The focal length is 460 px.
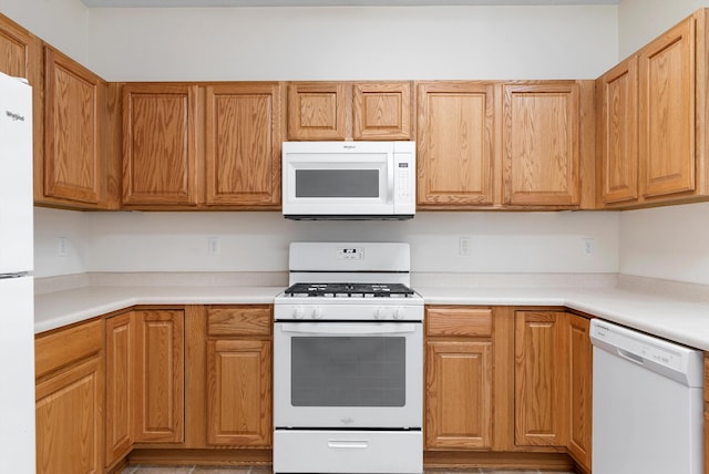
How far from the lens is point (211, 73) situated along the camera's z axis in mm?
2961

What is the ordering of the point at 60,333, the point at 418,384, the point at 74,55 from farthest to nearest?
the point at 74,55 → the point at 418,384 → the point at 60,333

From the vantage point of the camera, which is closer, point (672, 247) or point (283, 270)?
point (672, 247)

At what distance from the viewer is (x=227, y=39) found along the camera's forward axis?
2.96m

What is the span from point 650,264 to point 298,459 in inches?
85.8

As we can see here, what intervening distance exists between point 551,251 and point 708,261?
871 mm

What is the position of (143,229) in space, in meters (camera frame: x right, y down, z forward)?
(-1.35, -0.05, 2.96)

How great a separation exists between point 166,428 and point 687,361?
228 cm

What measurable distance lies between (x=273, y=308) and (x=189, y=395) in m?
0.62

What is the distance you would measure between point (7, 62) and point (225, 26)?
1.43m

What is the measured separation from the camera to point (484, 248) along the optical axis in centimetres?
294

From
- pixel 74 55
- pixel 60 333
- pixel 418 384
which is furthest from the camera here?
pixel 74 55

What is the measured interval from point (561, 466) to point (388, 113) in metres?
2.12

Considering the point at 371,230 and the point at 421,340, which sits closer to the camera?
the point at 421,340

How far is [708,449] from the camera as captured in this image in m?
1.33

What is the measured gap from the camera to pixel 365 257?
2816mm

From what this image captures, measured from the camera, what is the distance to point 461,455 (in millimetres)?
2451

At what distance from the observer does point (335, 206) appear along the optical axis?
8.33 ft

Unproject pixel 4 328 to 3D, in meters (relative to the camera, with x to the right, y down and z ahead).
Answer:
(-0.90, 0.24, 1.20)

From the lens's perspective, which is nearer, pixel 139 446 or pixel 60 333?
pixel 60 333

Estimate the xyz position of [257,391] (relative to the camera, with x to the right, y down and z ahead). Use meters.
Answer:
(-0.50, 0.79, 2.36)

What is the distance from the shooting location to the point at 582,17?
2922 millimetres

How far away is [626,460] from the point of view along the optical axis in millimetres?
1704
